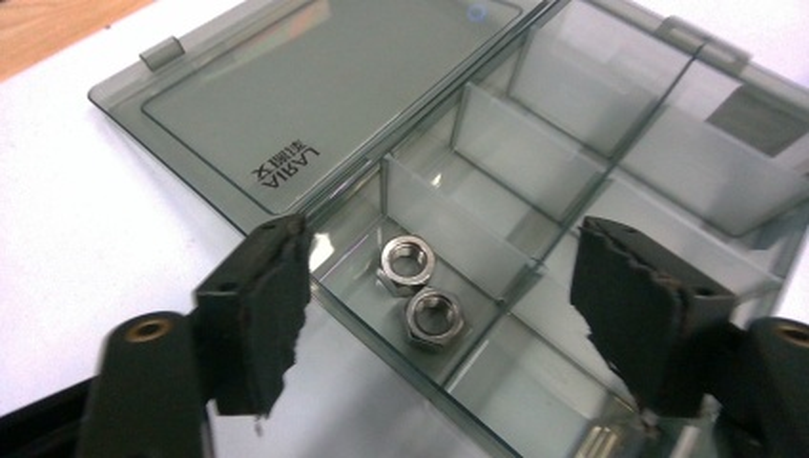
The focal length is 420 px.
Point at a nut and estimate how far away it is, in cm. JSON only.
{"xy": [405, 247], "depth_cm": 16.4}
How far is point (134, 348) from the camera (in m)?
0.062
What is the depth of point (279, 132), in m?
0.195
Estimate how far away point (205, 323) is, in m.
0.068
